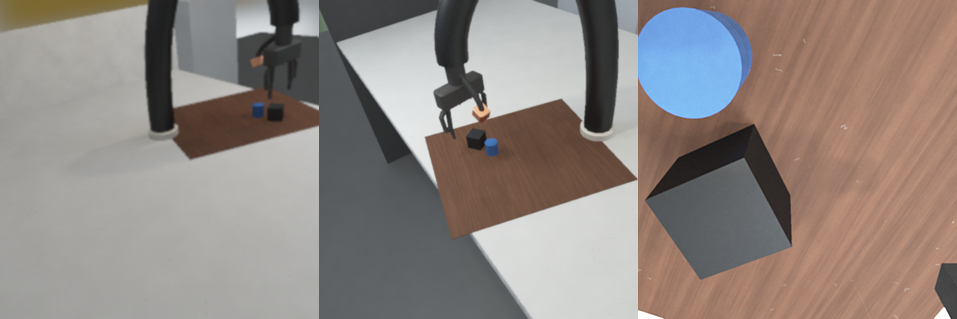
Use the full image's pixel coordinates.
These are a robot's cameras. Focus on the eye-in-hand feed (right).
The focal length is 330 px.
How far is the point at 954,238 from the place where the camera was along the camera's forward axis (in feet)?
0.573

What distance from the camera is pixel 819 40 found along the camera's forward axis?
5.29 inches

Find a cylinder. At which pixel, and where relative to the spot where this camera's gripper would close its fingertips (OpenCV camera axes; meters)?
[692, 61], offset (-0.028, -0.063, 0.008)

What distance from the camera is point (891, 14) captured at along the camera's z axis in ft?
0.433

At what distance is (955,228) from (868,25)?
11.0cm

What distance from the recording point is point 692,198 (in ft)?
0.378

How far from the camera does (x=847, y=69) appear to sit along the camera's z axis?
139mm

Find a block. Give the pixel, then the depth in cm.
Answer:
(724,204), 11.7 cm

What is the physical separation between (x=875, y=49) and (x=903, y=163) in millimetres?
54

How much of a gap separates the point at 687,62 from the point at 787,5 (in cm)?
5.1

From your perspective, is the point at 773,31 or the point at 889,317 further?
the point at 889,317

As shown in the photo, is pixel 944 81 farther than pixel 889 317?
No

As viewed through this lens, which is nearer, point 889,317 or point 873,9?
point 873,9

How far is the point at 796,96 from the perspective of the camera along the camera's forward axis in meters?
0.143

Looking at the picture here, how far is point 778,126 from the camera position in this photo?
148mm

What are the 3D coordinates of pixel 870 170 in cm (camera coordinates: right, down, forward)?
(3.4, 0.5, 15.8)

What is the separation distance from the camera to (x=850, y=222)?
169 millimetres

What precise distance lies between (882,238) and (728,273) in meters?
0.085

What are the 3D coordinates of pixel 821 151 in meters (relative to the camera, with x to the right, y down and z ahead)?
(0.011, -0.004, 0.153)
